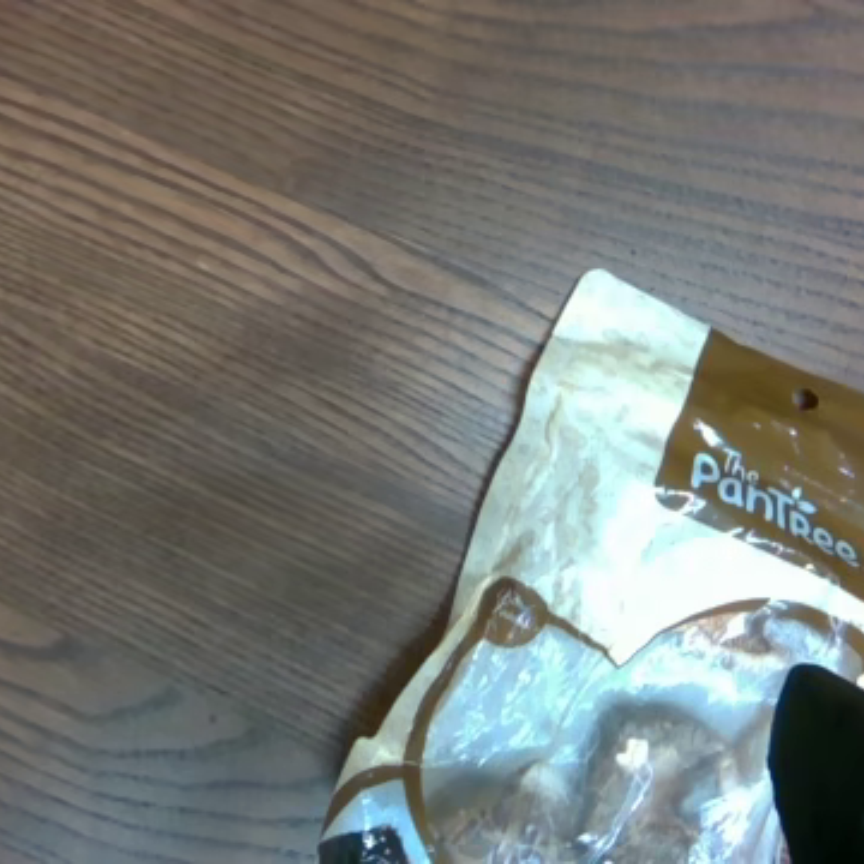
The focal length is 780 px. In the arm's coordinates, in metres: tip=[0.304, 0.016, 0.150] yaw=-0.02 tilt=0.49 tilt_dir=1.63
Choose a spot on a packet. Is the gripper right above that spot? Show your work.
Packet: at (740, 529)
Where the gripper would land: (369, 554)
Offset right in the image ≈ 0.106 m
Offset up in the image ≈ 0.012 m
Image right, in the arm's axes = (cos(yaw), sin(yaw)) = (cos(-0.02), sin(-0.02)) = (1.000, -0.020)
Image up, in the arm's axes = (-sin(yaw), cos(yaw)) = (0.020, 1.000)
Move = offset right * image right + offset up * image up = 0.106 * (1.000, -0.020) + 0.012 * (0.020, 1.000) = (0.106, 0.010) m
Goal = tip + move = (0.304, 0.016) + (0.106, 0.010) = (0.410, 0.026) m
Length of the move = sqrt(0.106^2 + 0.010^2) = 0.106 m
Lined up (within 0.02 m)? 0.106 >= 0.02, so no
